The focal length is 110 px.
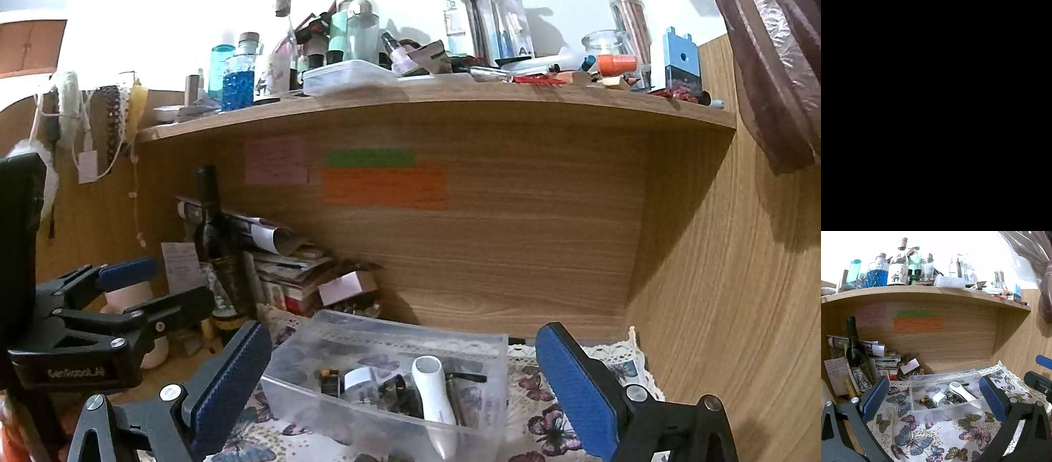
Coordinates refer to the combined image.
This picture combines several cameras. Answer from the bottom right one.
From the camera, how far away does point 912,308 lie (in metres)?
0.410

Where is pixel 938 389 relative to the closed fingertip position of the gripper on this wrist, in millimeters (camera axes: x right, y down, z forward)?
(10, 132, 270)

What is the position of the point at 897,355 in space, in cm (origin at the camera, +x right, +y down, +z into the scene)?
(-15.4, 3.6, 41.1)

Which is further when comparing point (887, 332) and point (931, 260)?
point (887, 332)

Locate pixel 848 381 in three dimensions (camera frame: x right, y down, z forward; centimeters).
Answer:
(-29.1, 11.8, 26.0)

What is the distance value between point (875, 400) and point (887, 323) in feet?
1.263

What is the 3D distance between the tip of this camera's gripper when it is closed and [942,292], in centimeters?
17.3

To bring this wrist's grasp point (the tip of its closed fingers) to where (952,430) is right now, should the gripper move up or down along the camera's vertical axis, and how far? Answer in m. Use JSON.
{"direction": "down", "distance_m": 0.193}

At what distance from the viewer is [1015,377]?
1.305 feet

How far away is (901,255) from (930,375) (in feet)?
1.280

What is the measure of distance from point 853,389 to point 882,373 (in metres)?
0.132

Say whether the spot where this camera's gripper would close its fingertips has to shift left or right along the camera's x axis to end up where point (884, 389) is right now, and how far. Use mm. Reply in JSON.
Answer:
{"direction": "left", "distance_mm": 47}

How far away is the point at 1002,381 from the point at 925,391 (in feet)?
1.175

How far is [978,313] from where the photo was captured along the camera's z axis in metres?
0.487

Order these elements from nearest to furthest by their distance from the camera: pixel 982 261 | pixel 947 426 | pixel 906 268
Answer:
pixel 906 268 → pixel 947 426 → pixel 982 261

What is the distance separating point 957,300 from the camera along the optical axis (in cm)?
35.4

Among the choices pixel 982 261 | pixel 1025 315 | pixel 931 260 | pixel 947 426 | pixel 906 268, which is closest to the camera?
pixel 906 268

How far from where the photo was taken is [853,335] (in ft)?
0.747

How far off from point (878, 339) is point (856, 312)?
0.512ft

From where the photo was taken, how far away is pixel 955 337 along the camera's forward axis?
497 millimetres

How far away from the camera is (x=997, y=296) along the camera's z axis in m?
0.256

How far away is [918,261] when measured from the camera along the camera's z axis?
28.1cm

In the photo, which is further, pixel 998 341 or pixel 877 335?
pixel 998 341

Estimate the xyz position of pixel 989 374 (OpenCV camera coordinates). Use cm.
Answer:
(26.9, 13.8, 49.2)

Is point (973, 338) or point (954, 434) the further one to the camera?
point (973, 338)

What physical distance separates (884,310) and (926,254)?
0.264 metres

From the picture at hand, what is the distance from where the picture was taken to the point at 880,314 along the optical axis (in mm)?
381
